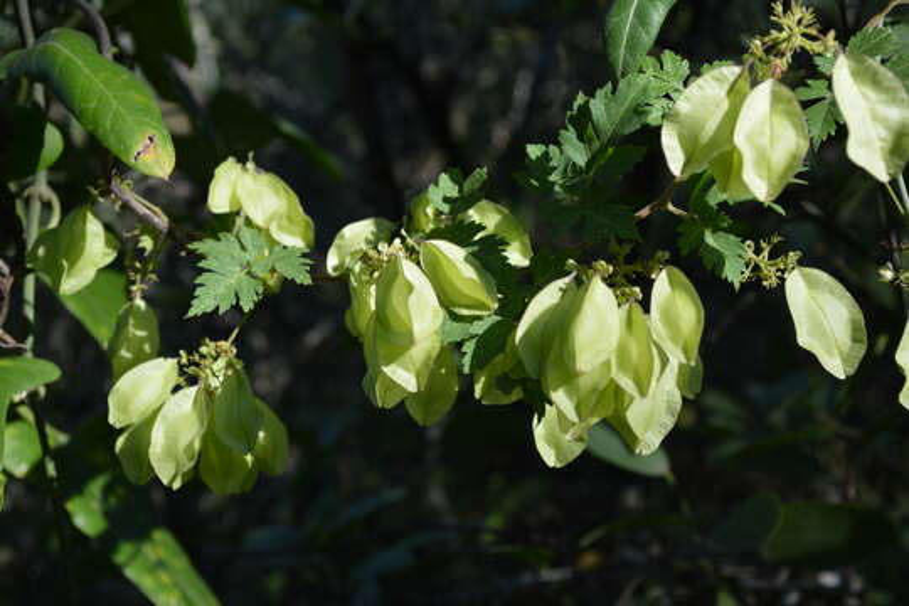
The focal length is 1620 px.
the pale green seed pod at (771, 138) width across = 0.021 metres.
est. length of the pale green seed pod at (771, 138) = 0.034 metres.
the pale green seed pod at (771, 138) depth = 0.453 metres.
